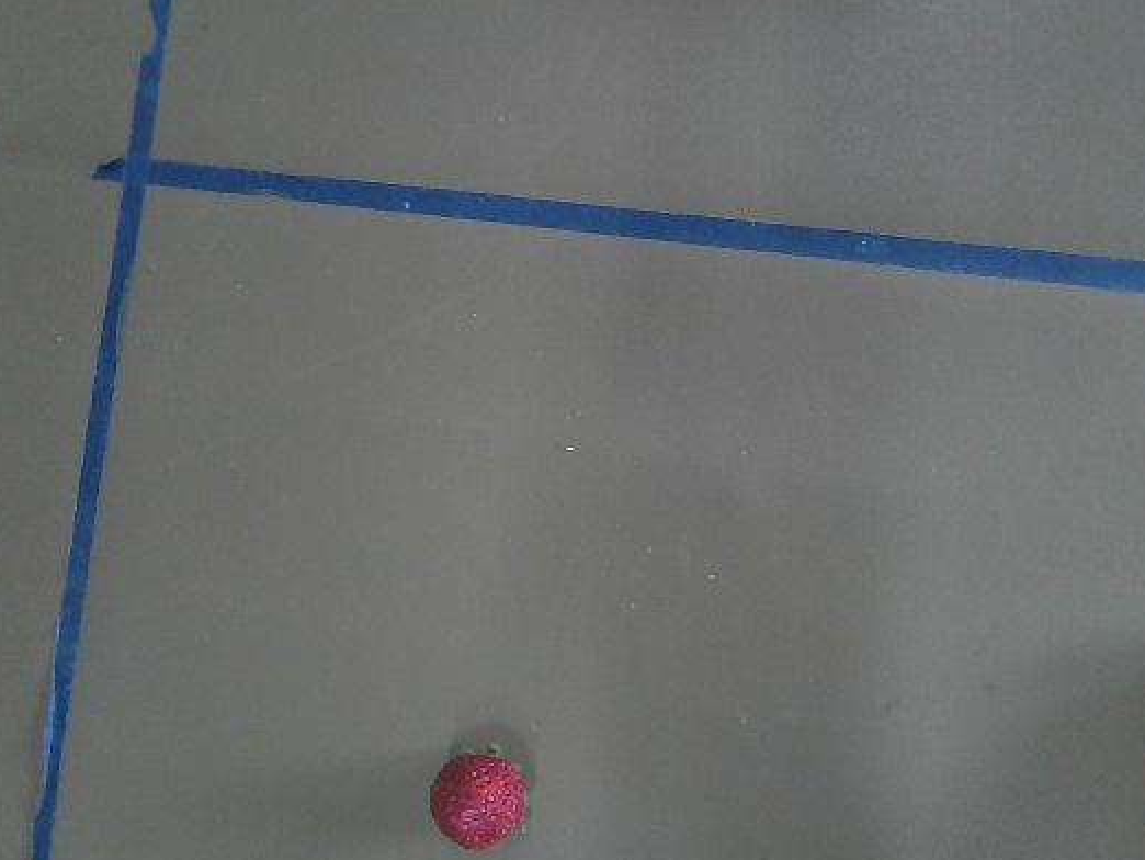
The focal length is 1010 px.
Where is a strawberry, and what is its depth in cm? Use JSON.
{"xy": [479, 788], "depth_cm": 33.9}
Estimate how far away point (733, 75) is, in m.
0.35
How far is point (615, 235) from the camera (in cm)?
35.7
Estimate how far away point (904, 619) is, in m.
0.34
